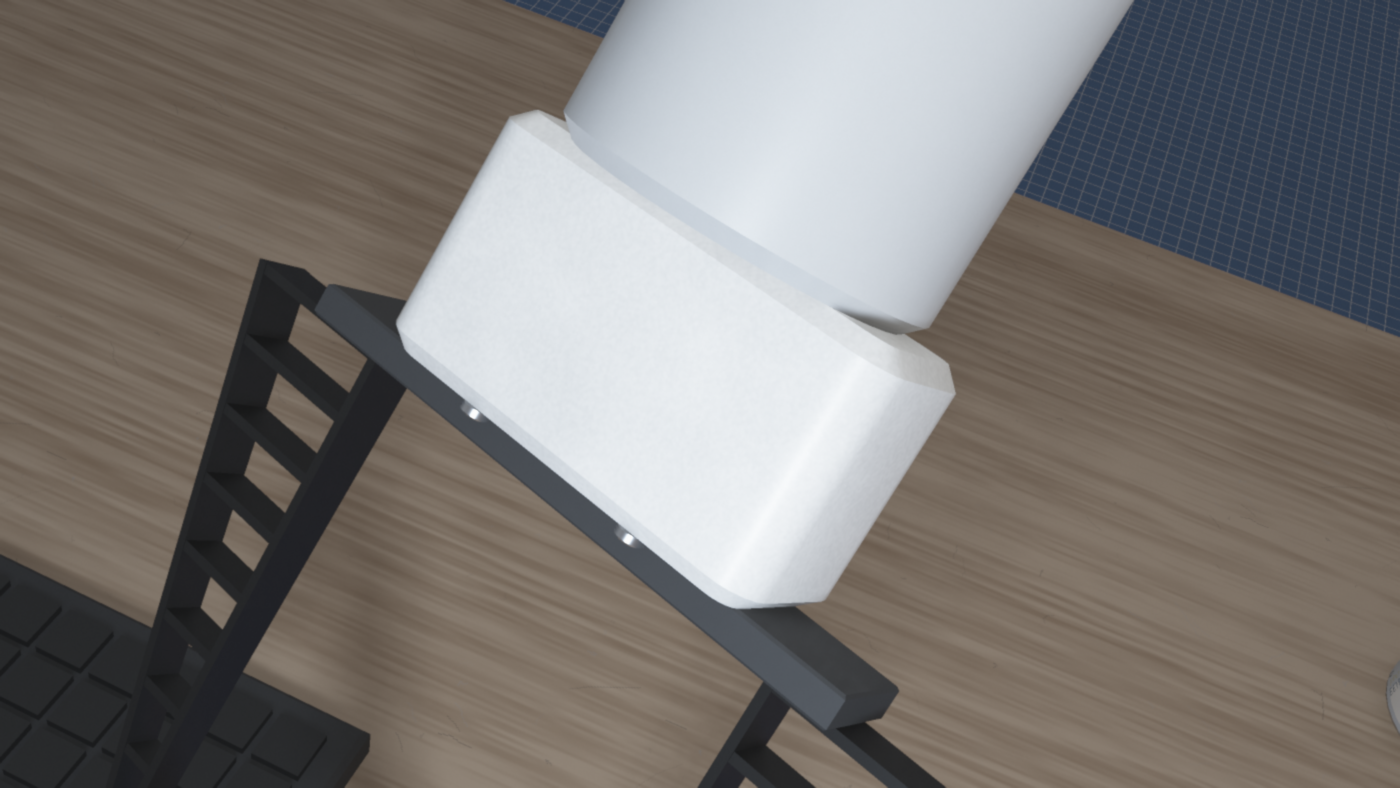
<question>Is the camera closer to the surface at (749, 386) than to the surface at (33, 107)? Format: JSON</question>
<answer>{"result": true}</answer>
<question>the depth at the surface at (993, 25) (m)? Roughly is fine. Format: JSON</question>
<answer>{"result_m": 0.21}</answer>
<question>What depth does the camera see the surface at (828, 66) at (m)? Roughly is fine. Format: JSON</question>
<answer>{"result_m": 0.21}</answer>
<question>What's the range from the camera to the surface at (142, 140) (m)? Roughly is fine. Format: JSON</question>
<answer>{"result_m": 0.69}</answer>
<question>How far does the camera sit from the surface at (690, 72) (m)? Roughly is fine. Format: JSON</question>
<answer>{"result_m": 0.22}</answer>
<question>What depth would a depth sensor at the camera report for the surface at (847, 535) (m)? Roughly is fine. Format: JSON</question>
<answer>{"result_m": 0.24}</answer>
